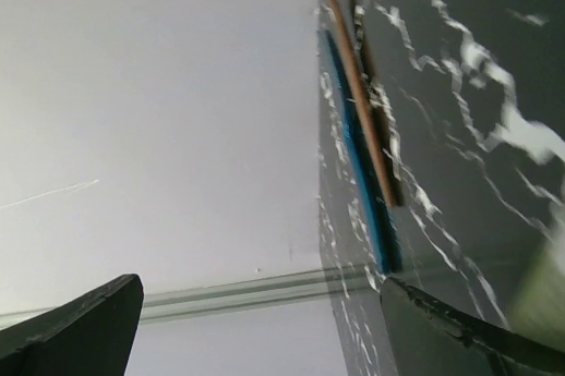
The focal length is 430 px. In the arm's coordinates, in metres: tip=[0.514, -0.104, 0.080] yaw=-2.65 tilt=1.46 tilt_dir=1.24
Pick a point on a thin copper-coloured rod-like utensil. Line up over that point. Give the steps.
Thin copper-coloured rod-like utensil: at (347, 57)
Going straight down, the gripper lands at: (462, 264)
Offset right in the image ≈ -0.112 m
Offset up in the image ≈ -0.101 m (measured parallel to the ground, though from here the point appears above the landing spot)
Image right, in the arm's axes = (cos(yaw), sin(yaw)) = (cos(-2.65), sin(-2.65)) = (-0.882, -0.472)
Image up, in the arm's axes = (-sin(yaw), cos(yaw)) = (0.472, -0.882)
Move = offset right * image right + offset up * image up = -0.112 * (-0.882, -0.472) + (-0.101) * (0.472, -0.882) = (0.051, 0.142) m
Goal = tip + move = (0.514, -0.104) + (0.051, 0.142) = (0.565, 0.038) m
Length of the move = sqrt(0.051^2 + 0.142^2) = 0.151 m
Lined up before moving (within 0.02 m)? 0.151 >= 0.02, so no
